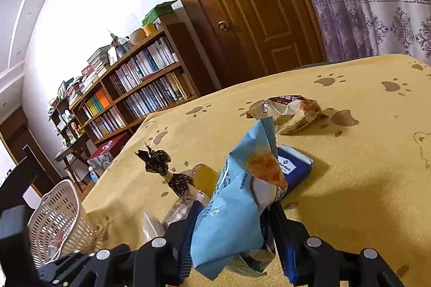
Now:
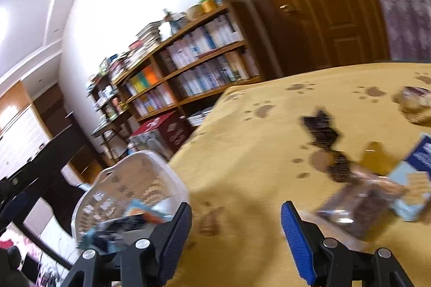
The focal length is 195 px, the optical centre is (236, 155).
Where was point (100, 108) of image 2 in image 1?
[60, 132]
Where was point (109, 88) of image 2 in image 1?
[67, 112]
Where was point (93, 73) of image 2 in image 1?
[53, 97]
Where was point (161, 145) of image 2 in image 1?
hidden
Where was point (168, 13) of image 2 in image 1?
[114, 38]
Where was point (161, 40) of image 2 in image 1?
[110, 64]
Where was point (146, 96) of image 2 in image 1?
[99, 119]
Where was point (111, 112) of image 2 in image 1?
[71, 136]
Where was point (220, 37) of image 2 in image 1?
[161, 58]
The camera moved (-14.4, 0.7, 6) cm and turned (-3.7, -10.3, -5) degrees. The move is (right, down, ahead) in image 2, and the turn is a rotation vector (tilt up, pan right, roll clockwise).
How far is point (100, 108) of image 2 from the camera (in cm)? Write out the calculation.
Match in image 1: (60, 132)
Lens distortion: too large to triangulate
Depth ≈ 248.8 cm
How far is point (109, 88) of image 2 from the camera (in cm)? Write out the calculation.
Match in image 1: (67, 112)
Lens distortion: too large to triangulate
Depth ≈ 211.2 cm
